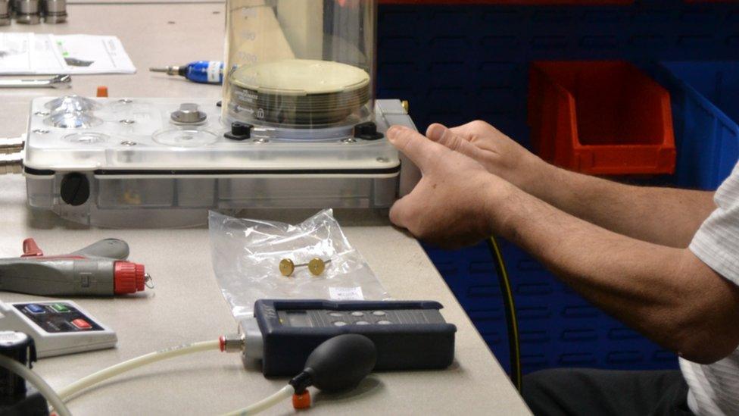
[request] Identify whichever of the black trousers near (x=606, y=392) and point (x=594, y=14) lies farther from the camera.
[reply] point (x=594, y=14)
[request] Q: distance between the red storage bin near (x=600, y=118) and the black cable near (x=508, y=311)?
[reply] about 2 feet
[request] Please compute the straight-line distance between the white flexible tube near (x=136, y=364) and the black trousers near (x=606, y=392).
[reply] about 2 feet
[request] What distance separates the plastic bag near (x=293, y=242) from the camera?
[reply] about 5 feet
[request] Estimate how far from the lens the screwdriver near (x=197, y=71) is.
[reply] about 7 feet
